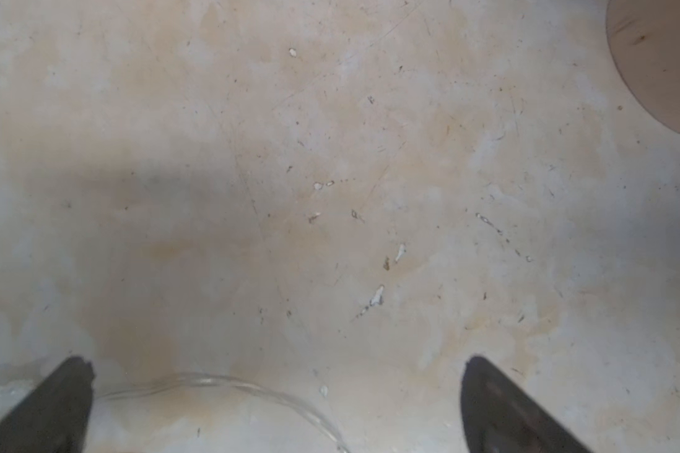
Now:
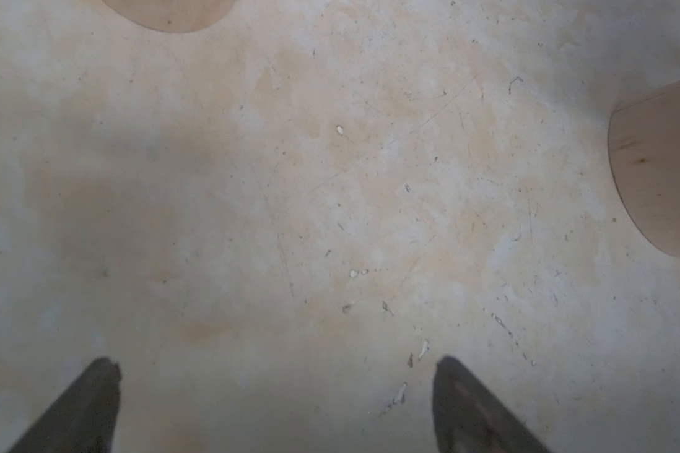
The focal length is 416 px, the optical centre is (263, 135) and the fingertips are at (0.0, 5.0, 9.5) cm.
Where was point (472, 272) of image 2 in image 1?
[450, 174]
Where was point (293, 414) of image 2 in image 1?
[264, 320]
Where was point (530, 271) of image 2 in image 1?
[518, 168]
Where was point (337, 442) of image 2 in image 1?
[312, 344]
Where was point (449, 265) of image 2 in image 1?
[423, 170]
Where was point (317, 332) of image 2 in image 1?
[283, 243]
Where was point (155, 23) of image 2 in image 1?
out of view
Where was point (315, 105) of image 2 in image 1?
[265, 32]
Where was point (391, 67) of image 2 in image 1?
out of view
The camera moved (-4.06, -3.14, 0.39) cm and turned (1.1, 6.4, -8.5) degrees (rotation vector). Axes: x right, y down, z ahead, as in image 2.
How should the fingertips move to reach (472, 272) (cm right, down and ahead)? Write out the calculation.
Same point in image 1: (450, 174)
Lens distortion: small
Without the rotation = (450, 174) rotated by (-1.1, -6.4, 8.5) degrees = (389, 203)
Shift in x = 389 - 472 = -83 px
Pixels from centre = 389 - 263 = 126 px
Depth = (focal length * move right - pixels from centre * move ahead) / shift = (416 * (-4.06) - 126 * 0.39) / (-83) = (-1688.96 - 49.14) / (-83) = -1738.1 / (-83) = 20.9 cm
Right of the camera: about 10.4 cm
Down from the camera: about 6.4 cm
Offset = (right, down, depth) - fingertips = (10.4, 6.4, 20.9) - (0.0, 5.0, 9.5) = (10.4, 1.4, 11.4) cm
Would closing now pinch that exact spot? no
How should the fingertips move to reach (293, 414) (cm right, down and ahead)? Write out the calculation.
Same point in image 1: (264, 320)
Lens distortion: small
Without the rotation = (264, 320) rotated by (-1.1, -6.4, 8.5) degrees = (189, 326)
Shift in x = 189 - 293 = -104 px
Pixels from centre = 189 - 263 = -74 px
Depth = (focal length * move right - pixels from centre * move ahead) / shift = (416 * (-4.06) - (-74) * 0.39) / (-104) = (-1688.96 - (-28.86)) / (-104) = -1660.1 / (-104) = 16.0 cm
Right of the camera: about 1.1 cm
Down from the camera: about 10.0 cm
Offset = (right, down, depth) - fingertips = (1.1, 10.0, 16.0) - (0.0, 5.0, 9.5) = (1.1, 5.0, 6.5) cm
Would closing now pinch that exact spot? no
